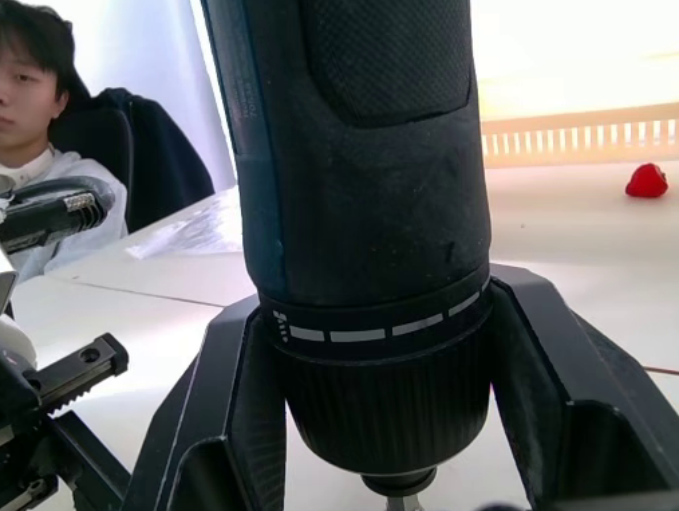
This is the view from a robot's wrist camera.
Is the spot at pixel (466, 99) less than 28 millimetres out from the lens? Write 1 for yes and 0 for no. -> 0
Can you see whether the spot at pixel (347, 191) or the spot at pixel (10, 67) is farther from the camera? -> spot at pixel (10, 67)
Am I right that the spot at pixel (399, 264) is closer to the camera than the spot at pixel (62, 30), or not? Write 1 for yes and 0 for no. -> 1
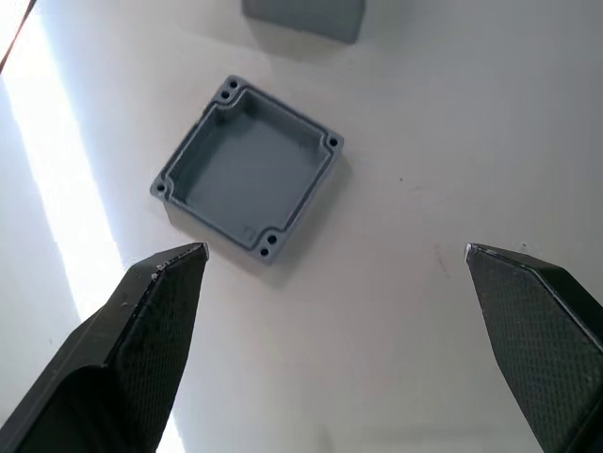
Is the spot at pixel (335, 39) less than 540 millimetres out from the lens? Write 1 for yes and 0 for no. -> 1
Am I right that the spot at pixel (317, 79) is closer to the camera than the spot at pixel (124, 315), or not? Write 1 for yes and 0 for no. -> 0
